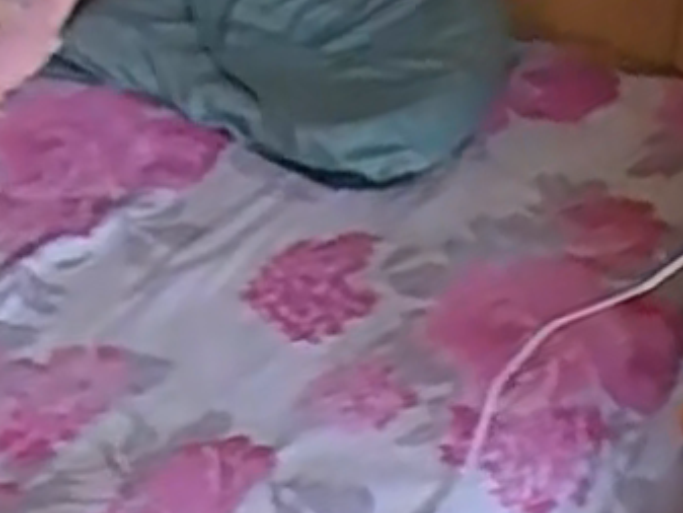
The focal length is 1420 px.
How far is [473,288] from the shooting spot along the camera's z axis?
121.0 centimetres

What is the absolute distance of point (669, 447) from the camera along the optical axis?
1.135 meters

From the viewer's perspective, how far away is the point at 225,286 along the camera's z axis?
1228mm

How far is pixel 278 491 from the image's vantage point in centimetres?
103.7

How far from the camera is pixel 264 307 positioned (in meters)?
1.211

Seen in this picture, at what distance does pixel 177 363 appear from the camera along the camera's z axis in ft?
3.738

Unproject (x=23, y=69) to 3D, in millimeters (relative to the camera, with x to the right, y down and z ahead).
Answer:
(-306, -182, 1426)

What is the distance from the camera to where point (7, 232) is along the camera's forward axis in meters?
1.281

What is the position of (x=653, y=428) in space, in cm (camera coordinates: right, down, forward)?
(25.1, 14.0, 113.3)

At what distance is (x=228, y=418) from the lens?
3.596 feet

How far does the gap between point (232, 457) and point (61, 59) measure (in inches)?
21.11

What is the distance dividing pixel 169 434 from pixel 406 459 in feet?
0.584

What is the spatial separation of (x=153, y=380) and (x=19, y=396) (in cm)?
9.9

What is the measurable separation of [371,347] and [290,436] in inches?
4.35

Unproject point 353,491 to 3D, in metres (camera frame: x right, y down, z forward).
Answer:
(0.010, 0.168, 1.037)

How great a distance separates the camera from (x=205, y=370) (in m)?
1.127

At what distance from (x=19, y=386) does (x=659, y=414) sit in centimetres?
50.3

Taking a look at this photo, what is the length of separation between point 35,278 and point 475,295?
1.210 ft
